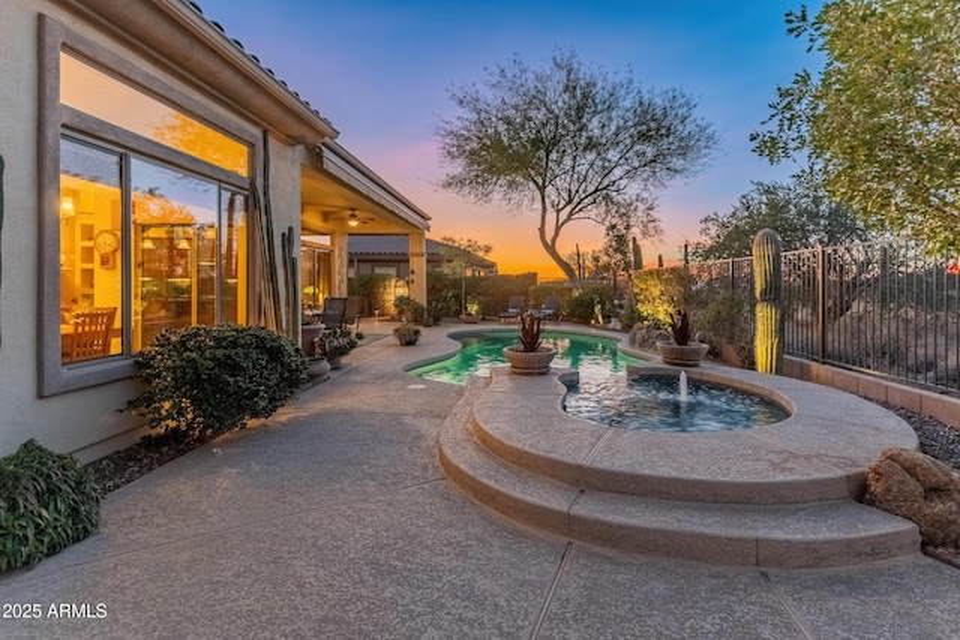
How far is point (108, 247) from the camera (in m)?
4.949
